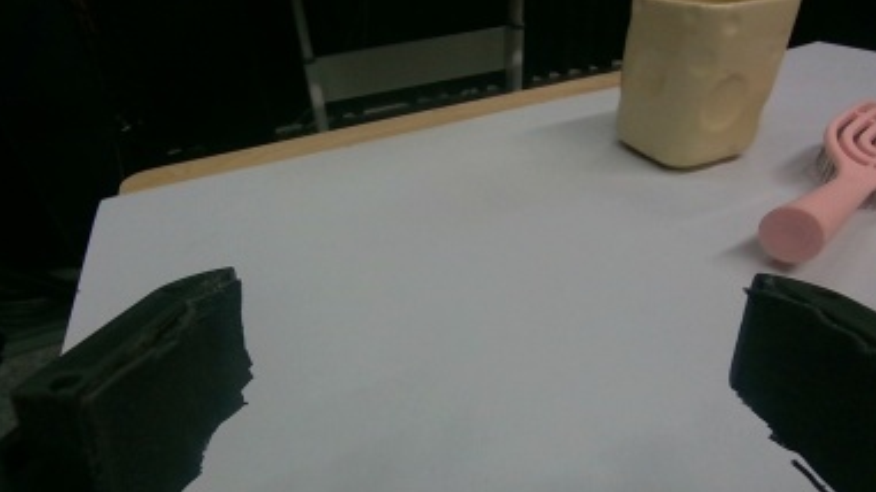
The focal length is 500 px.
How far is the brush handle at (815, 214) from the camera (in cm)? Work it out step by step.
Real span ≈ 2.6 cm
Edge pixels: (806, 196), (829, 240)
Span in the image = √((829 − 806)² + (240 − 196)²) = 50 px
Distance = focal length × real span / span in the image = 500 × 2.6 / 50 = 26.0 cm
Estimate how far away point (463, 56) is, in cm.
175.9
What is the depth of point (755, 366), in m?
0.085
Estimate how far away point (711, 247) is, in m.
0.288
